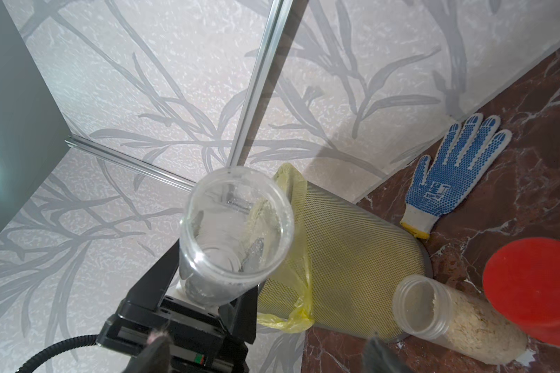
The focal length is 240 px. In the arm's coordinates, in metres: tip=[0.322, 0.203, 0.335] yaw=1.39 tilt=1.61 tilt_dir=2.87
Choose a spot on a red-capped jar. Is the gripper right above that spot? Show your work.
Red-capped jar: pixel (544, 277)
Going straight down, the gripper lands: right of the picture
Offset right in the picture ≈ 0.057 m (measured parallel to the ground, though from here the point appears left of the landing spot)
Offset up in the picture ≈ 0.076 m
Picture right, in the arm's axes = (cos(yaw), sin(yaw)) = (cos(1.39), sin(1.39)) = (0.180, 0.984)
Picture up, in the arm's axes = (-sin(yaw), cos(yaw)) = (-0.984, 0.180)
Move = offset right × picture right + offset up × picture up = 0.057 × (0.180, 0.984) + 0.076 × (-0.984, 0.180) = (-0.065, 0.070) m
Goal = tip + move = (0.322, 0.203) + (-0.065, 0.070) = (0.257, 0.273) m
Distance to move = √((-0.065)² + 0.070²) = 0.096 m
Lined up (within 0.02 m)? 0.096 ≥ 0.02, so no
